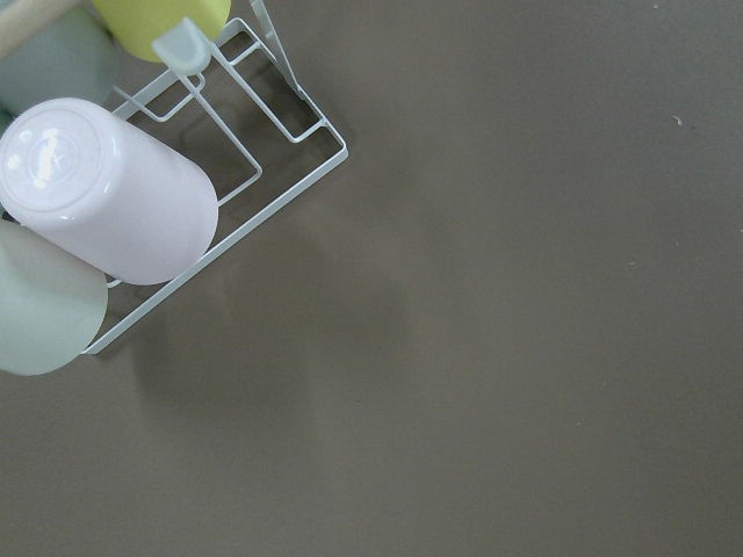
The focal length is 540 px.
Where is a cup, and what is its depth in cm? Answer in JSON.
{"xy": [91, 182], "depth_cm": 21.2}
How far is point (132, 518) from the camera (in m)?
0.35
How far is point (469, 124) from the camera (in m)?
0.38
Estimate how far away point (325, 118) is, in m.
0.37
